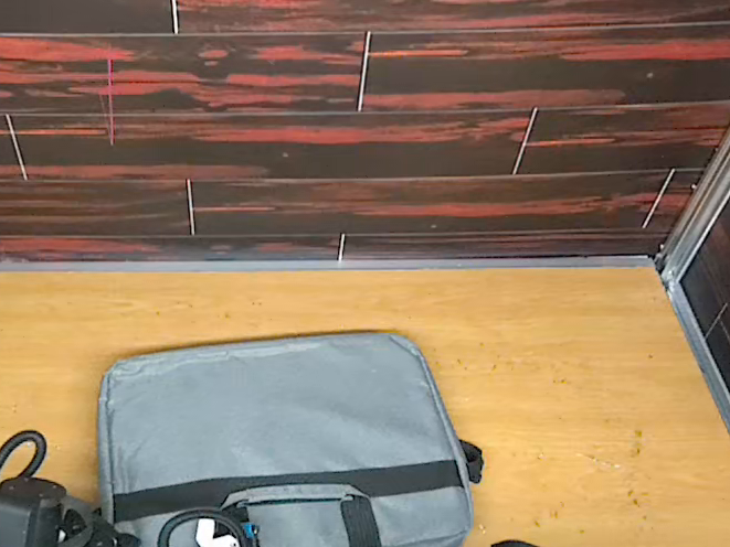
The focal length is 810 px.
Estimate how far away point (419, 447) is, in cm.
95.5
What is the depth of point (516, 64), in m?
0.981
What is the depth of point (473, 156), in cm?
109.2
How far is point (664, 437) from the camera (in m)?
1.036
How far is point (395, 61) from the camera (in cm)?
97.6
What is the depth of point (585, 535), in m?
0.954
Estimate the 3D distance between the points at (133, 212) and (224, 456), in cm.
41.7
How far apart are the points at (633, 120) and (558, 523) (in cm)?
53.1
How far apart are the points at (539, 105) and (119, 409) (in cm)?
65.7
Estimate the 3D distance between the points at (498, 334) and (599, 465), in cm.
22.6
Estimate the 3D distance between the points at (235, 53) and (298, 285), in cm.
37.0
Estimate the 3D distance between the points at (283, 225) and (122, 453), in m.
0.449
